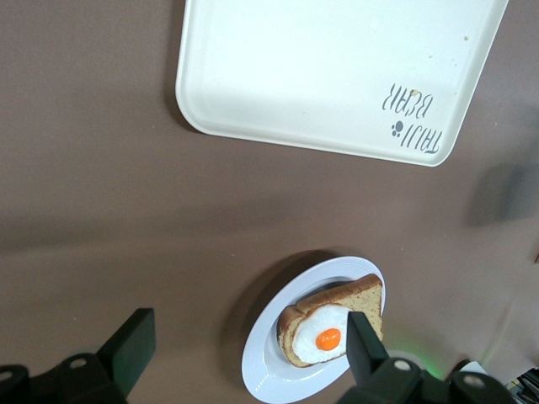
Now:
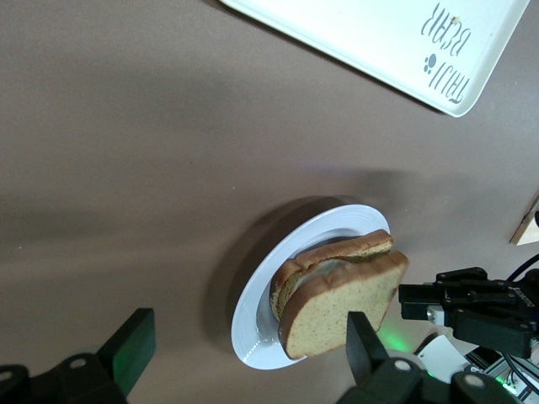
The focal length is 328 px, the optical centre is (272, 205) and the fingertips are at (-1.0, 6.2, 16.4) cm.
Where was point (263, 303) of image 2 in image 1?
[270, 344]
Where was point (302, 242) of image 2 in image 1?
[300, 290]
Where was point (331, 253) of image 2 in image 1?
[326, 299]
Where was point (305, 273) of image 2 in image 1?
[304, 317]
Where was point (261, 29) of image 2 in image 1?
[232, 139]
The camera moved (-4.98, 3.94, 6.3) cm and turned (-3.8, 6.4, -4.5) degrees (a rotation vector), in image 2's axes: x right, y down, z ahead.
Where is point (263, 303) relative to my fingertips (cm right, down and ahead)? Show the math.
Same point in image 1: (270, 344)
Lens distortion: small
With the camera's turn undone = (270, 344) rotated by (3.8, -6.4, 4.5) degrees = (224, 318)
Shift in x = 224 - 263 = -39 px
Pixels from centre = 224 - 272 = -48 px
Depth = (focal length · move right - pixels from centre · move ahead) / shift = (328 · (-4.98) - (-48) · 6.3) / (-39) = (-1633.44 - (-302.4)) / (-39) = -1331.04 / (-39) = 34.1 cm
Right of the camera = (x - centre x) · depth / focal length = (263 - 272) · 34.1 / 328 = -0.9 cm
Down from the camera = (y - centre y) · depth / focal length = (303 - 205) · 34.1 / 328 = 10.2 cm
Offset = (right, down, depth) - fingertips = (-0.9, 10.2, 34.1) - (-1.0, 6.2, 16.4) = (0.1, 4.0, 17.7) cm
Would the fingertips close on that exact spot? no
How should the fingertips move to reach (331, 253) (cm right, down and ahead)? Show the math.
Same point in image 1: (326, 299)
Lens distortion: small
With the camera's turn undone = (326, 299) rotated by (3.8, -6.4, 4.5) degrees = (282, 277)
Shift in x = 282 - 331 = -49 px
Pixels from centre = 282 - 272 = 10 px
Depth = (focal length · move right - pixels from centre · move ahead) / shift = (328 · (-4.98) - 10 · 6.3) / (-49) = (-1633.44 - 63) / (-49) = -1696.44 / (-49) = 34.6 cm
Right of the camera = (x - centre x) · depth / focal length = (331 - 272) · 34.6 / 328 = 6.2 cm
Down from the camera = (y - centre y) · depth / focal length = (253 - 205) · 34.6 / 328 = 5.1 cm
Offset = (right, down, depth) - fingertips = (6.2, 5.1, 34.6) - (-1.0, 6.2, 16.4) = (7.2, -1.1, 18.2) cm
Would the fingertips close on that exact spot? no
